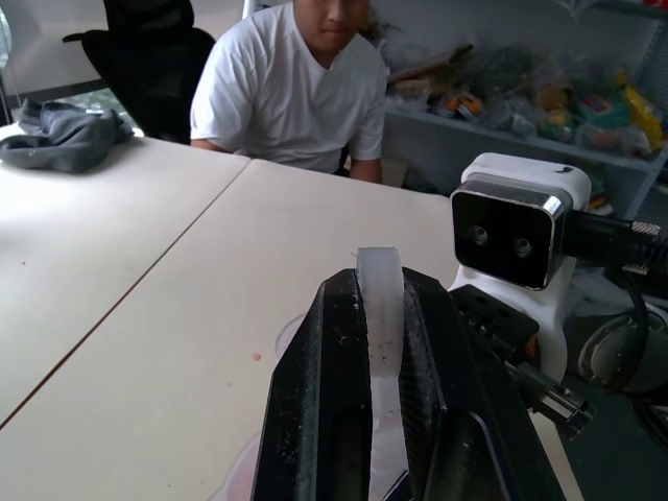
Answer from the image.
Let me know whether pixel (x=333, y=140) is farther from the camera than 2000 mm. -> no
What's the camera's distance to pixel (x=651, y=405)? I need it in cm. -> 27.2 cm
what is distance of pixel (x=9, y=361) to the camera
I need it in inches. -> 11.6 in
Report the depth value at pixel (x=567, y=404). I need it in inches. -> 5.3 in
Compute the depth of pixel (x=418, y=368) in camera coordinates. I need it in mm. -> 70 mm
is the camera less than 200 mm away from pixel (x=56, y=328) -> no
